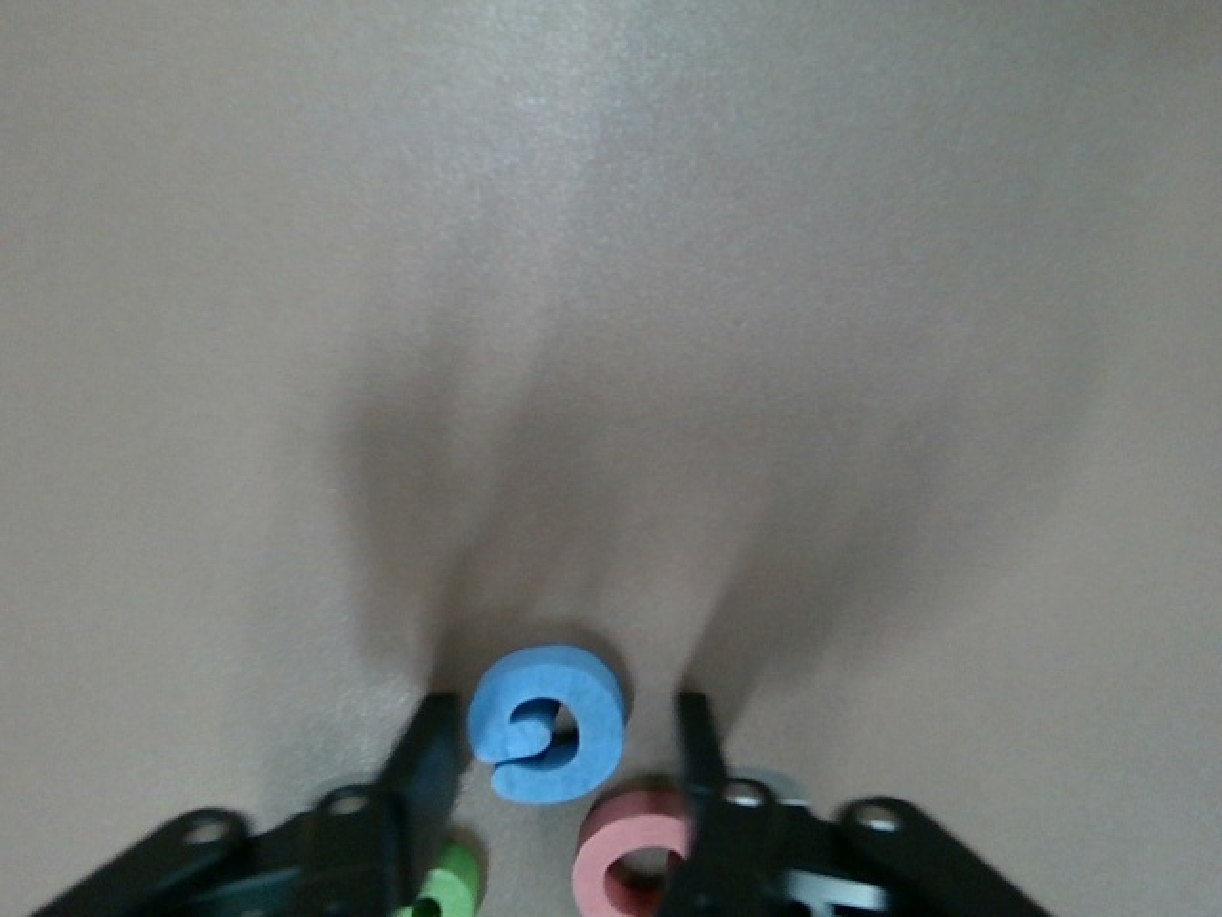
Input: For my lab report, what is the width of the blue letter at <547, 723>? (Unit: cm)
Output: 3.2 cm wide.
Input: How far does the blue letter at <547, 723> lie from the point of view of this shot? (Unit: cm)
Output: Roughly 14.7 cm from the viewpoint.
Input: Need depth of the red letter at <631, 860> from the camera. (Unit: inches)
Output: That's 6.3 in.
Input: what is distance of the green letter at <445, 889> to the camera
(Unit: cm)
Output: The camera is 15.5 cm from the green letter at <445, 889>.
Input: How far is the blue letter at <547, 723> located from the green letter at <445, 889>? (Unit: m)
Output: My estimate is 0.045 m.
